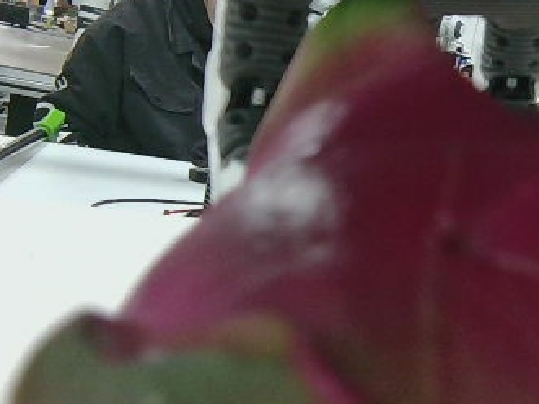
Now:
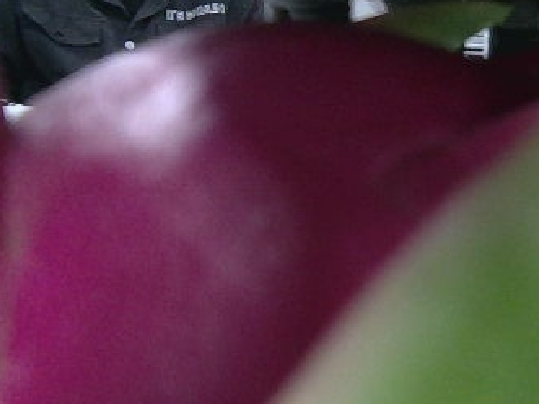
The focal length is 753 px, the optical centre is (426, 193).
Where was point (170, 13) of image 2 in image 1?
hidden
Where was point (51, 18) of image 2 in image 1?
[152, 84]
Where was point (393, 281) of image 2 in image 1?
out of view
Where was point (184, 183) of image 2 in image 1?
out of view
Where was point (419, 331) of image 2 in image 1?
out of view
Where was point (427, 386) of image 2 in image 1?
out of view
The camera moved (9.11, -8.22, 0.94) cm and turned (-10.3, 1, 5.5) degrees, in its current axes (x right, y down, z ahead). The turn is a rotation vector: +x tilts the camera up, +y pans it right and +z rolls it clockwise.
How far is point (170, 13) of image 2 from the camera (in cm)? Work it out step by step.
Match in image 1: hidden, so can't triangulate
Estimated depth ≈ 132.2 cm
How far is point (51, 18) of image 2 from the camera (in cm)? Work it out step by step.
Match in image 1: (152, 84)
Lens distortion: small
Corrected for the turn = (152, 84) rotated by (10.3, -1, -5.5) degrees = (109, -31)
Disparity in x = 109 - 51 = 58 px
Pixels from centre = 109 - 426 = -317 px
Depth = (focal length × move right - pixels from centre × move ahead) / disparity = (753 × 9.11 - (-317) × 0.94) / 58 = (6859.83 - (-297.98)) / 58 = 7157.81 / 58 = 123.4 cm
